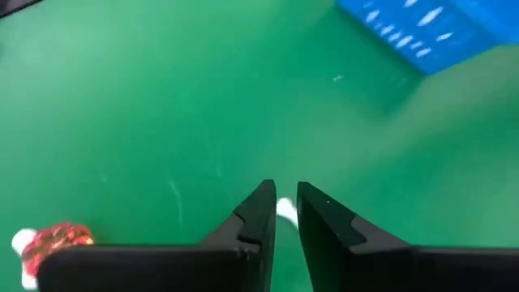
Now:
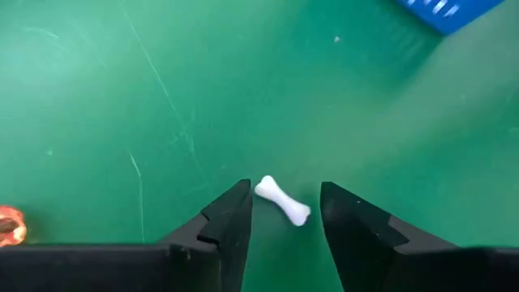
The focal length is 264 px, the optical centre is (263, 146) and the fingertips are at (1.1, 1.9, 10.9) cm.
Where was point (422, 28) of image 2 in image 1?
[408, 68]
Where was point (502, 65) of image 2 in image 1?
[474, 99]
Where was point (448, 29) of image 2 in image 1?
[429, 70]
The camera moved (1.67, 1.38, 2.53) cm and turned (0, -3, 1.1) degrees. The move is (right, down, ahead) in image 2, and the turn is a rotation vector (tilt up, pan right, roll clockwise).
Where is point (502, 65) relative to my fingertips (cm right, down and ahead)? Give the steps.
Match in image 1: (474, 99)
Lens distortion: small
With the camera's turn undone = (474, 99) rotated by (0, 3, -1.1) degrees = (497, 93)
Shift in y = 93 - 65 = 28 px
Pixels from centre = 93 - 146 = -53 px
Depth = (focal length * move down - pixels from centre * move ahead) / shift = (264 * 1.38 - (-53) * 2.53) / 28 = (364.32 - (-134.09)) / 28 = 498.41 / 28 = 17.8 cm
Right of the camera ~ 16.3 cm
Down from the camera ~ -5.5 cm
From the fingertips = (right, down, depth) - fingertips = (16.3, -5.5, 17.8) - (1.1, 1.9, 10.9) = (15.2, -7.4, 6.9) cm
Is that point where the fingertips would close? no
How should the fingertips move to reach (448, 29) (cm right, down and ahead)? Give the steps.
Match in image 1: (429, 70)
Lens distortion: small
With the camera's turn undone = (429, 70) rotated by (0, 3, -1.1) degrees = (447, 64)
Shift in y = 64 - 29 = 35 px
Pixels from centre = 64 - 146 = -82 px
Depth = (focal length * move down - pixels from centre * move ahead) / shift = (264 * 1.38 - (-82) * 2.53) / 35 = (364.32 - (-207.46)) / 35 = 571.78 / 35 = 16.3 cm
Right of the camera ~ 11.6 cm
Down from the camera ~ -7.3 cm
From the fingertips = (right, down, depth) - fingertips = (11.6, -7.3, 16.3) - (1.1, 1.9, 10.9) = (10.5, -9.2, 5.4) cm
Is that point where the fingertips would close? no
